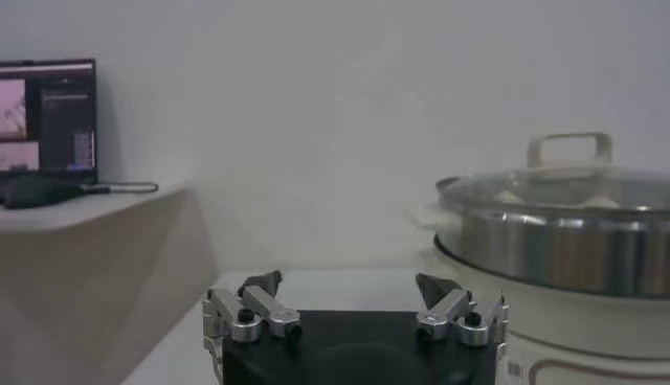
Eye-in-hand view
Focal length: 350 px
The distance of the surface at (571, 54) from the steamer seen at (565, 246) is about 548mm.
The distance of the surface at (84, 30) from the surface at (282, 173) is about 507mm.
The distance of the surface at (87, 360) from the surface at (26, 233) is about 331mm.
